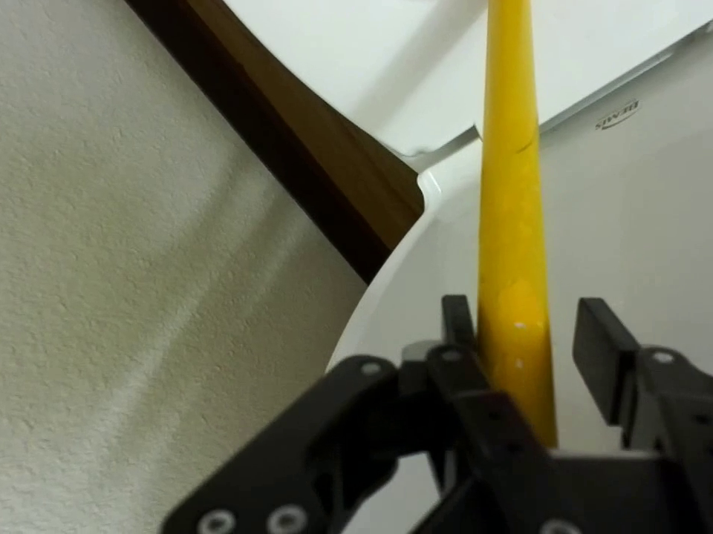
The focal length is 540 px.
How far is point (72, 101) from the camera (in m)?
0.572
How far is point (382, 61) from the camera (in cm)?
35.1
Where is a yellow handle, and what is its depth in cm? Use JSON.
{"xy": [513, 288], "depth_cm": 15.0}
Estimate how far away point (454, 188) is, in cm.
37.0
